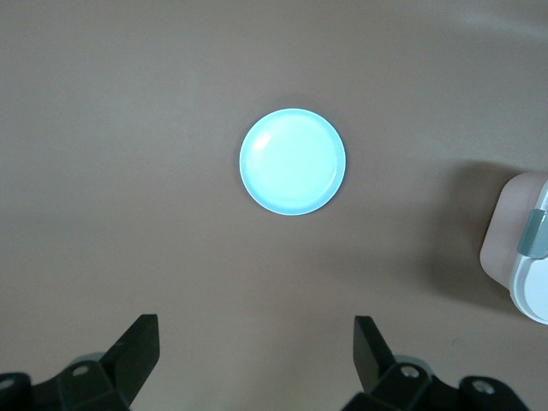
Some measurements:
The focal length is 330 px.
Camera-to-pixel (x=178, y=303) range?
64.5 cm.

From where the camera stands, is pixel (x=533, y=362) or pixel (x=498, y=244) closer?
Pixel (x=498, y=244).

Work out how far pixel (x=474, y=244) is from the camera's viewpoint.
60.2 cm.

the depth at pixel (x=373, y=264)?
61.6 cm.

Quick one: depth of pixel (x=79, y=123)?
61.0 cm.

